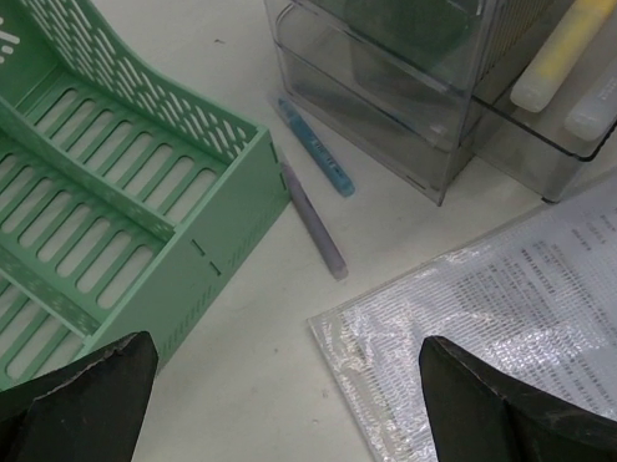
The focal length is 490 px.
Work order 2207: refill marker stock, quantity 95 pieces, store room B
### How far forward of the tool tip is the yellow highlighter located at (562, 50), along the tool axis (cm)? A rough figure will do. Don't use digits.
Twenty-three centimetres.

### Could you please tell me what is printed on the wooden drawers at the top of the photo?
The drawers are clear plastic, not wooden.

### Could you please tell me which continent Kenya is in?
Kenya is in Africa.

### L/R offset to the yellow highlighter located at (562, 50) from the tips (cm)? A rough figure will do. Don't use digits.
Seventeen centimetres to the right.

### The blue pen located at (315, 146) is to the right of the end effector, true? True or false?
True.

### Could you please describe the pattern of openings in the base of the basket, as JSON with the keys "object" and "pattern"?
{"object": "basket", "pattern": "rows of elongated rounded slots"}

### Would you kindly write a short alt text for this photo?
A robot gripper hovers over a pale tabletop with a basket, two slim pens, clear drawers and a printed sheet in a plastic sleeve.

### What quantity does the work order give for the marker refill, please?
95 pieces

